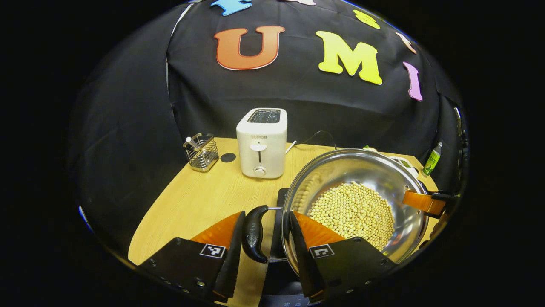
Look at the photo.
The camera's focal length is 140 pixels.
Prompt: Is the gap between the camera and the white toaster at <261, 140> smaller than 10 cm?
Response: Nope

Prompt: Out of the point at <333, 65> and the black handle at <254, 233>, which one is the farther away?
Response: The point at <333, 65>

Prompt: Out of the point at <184, 123> and the point at <188, 174>, which one is the farther away?
Response: The point at <184, 123>

Prompt: I'd like to know the distance between the black handle at <254, 233> and the white toaster at <261, 140>. Roughly is fine.
Response: 23 cm

Prompt: Tell me the distance between the point at <206, 85> and the point at <325, 232>. Roughly is fine.
Response: 66 cm

Prompt: From where the camera stands, is the point at <325, 232> or the point at <337, 112> closer?
Response: The point at <325, 232>

Prompt: Tell me if the point at <206, 85> is beyond 30 cm from the camera.
Response: Yep

